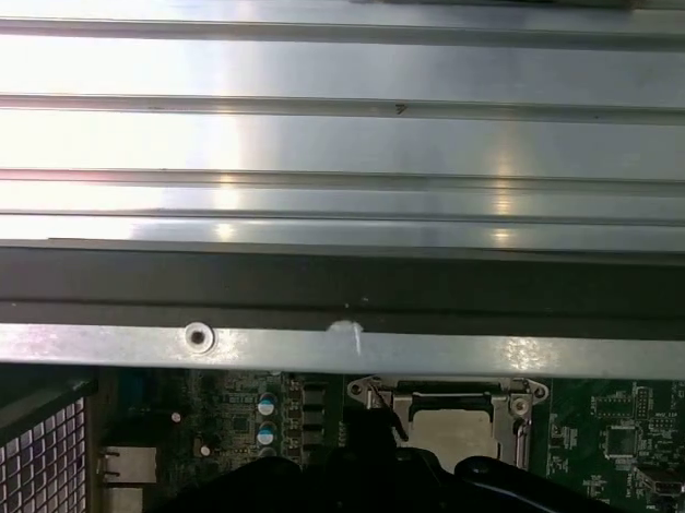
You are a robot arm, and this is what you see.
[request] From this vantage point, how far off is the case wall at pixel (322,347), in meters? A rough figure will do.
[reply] 0.07 m
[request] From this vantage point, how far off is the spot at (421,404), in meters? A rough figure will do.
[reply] 0.22 m
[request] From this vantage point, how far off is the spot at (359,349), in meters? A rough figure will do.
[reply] 0.07 m
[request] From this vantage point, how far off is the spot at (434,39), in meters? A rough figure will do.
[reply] 0.24 m
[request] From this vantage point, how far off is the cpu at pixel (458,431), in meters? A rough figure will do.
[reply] 0.22 m
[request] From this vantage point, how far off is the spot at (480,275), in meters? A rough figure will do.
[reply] 0.07 m
